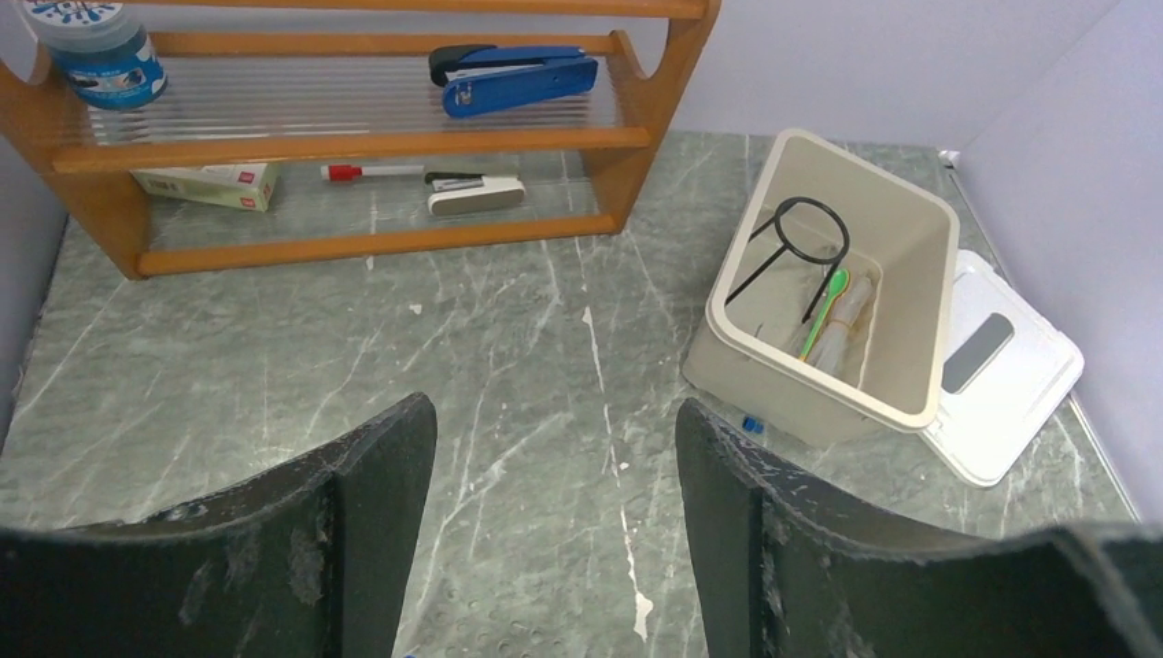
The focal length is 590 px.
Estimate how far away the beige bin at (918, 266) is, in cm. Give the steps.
True size ~ 29.5 cm
Opposite edges: (789, 431), (899, 179)
Size in pixels = sqrt((899 - 789)**2 + (431 - 179)**2) = 275 px
Distance from the camera = focal length * true size / size in pixels = 590 * 29.5 / 275 = 63.3 cm
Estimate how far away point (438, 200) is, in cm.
61.7
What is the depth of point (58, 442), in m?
0.48
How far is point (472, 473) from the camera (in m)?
0.54
